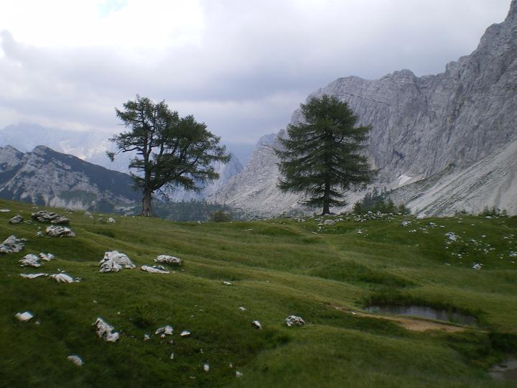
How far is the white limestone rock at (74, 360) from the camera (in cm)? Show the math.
Edges: (68, 355), (83, 365)
Real size ≈ 27.4 cm
Size in pixels = √((83 - 68)² + (365 - 355)²) = 18 px
Focal length ≈ 570 px
Depth = focal length · real size / size in pixels = 570 · 27.4 / 18 = 867.7 cm
